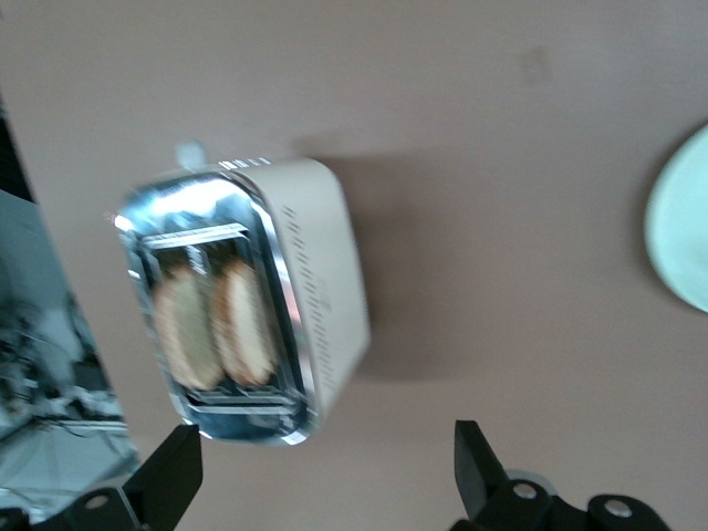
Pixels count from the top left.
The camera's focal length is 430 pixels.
Q: From the camera's view, which side of the gripper, left or right, is the same side the toaster is on?
(A) left (B) right
A: (A) left
Q: Which border of the image, right or left, is farther from the toaster?
(A) right (B) left
A: (A) right
